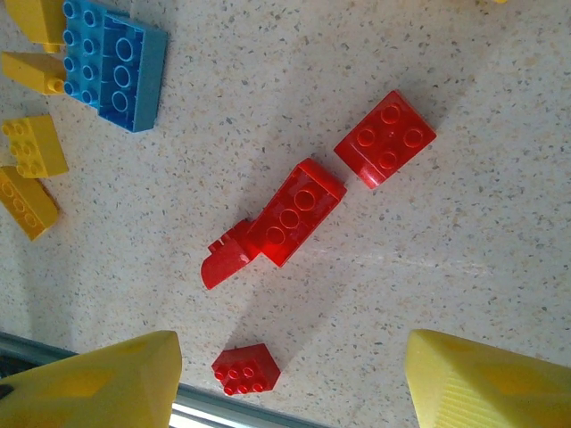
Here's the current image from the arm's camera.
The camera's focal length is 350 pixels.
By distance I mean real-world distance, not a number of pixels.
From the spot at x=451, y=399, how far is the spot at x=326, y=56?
17.5 centimetres.

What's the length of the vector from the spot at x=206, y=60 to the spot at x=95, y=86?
7.9 centimetres.

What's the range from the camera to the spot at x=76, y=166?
29.2 centimetres.

